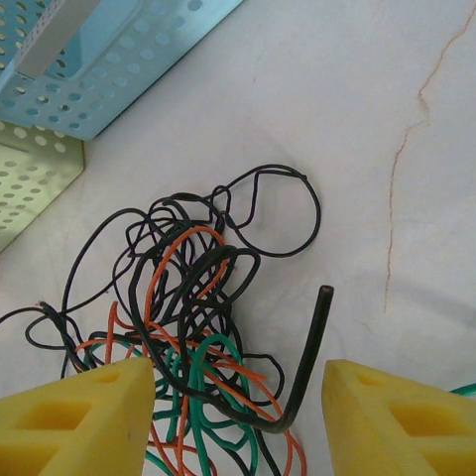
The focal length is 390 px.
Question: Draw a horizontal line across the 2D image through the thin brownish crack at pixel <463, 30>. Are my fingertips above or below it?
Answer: below

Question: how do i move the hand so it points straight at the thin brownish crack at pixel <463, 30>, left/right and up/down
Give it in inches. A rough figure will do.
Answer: right 3, up 3

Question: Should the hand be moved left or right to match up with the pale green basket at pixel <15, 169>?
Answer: left

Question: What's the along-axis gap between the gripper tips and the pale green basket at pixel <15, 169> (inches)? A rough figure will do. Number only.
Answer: 8

